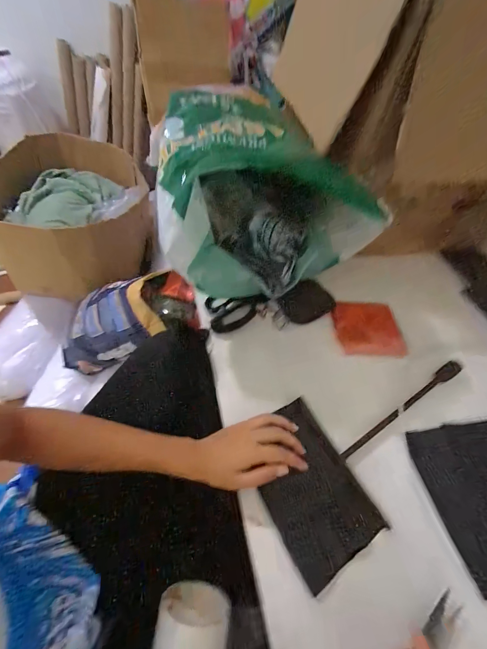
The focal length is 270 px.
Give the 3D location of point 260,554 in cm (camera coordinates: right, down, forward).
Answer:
(2.0, 27.5, 33.5)

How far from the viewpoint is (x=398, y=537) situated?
0.346 meters

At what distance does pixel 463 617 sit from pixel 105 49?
1990 mm

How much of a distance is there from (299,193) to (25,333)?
1.379 meters

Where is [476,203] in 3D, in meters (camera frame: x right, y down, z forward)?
(0.447, -0.232, 0.525)

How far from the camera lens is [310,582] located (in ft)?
1.042

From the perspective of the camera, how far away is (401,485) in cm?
38.4

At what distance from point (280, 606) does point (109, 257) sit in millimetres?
1600

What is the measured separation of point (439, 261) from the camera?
64.0cm

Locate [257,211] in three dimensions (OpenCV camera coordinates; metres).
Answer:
(0.024, -0.193, 0.460)

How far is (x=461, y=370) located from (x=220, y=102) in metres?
0.648

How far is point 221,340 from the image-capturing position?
486mm

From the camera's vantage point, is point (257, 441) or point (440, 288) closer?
point (257, 441)

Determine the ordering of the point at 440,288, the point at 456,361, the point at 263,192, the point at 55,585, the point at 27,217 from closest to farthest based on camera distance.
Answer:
the point at 55,585, the point at 263,192, the point at 456,361, the point at 440,288, the point at 27,217

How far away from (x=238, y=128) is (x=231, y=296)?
0.851ft

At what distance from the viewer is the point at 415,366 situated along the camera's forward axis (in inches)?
19.10

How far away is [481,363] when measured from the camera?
504 millimetres

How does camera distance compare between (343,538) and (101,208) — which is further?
(101,208)

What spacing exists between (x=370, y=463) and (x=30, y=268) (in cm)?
188.1

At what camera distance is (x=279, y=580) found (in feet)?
1.060

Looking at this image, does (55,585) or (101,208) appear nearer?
(55,585)

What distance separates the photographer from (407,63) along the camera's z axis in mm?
366

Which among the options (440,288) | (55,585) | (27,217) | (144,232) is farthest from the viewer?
(144,232)
